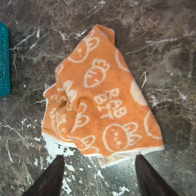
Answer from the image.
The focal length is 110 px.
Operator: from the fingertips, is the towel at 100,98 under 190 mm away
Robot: Yes
